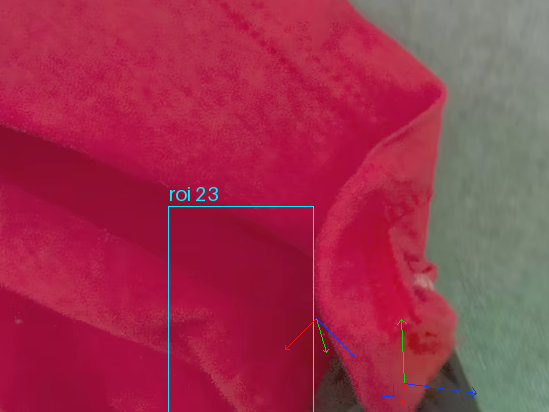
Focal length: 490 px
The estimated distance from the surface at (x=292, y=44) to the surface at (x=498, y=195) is 2 inches.
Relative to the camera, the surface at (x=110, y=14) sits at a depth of 4 inches.
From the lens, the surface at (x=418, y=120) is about 4 inches away.
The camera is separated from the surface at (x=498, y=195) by 4 inches.
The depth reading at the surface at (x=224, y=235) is 4 inches.
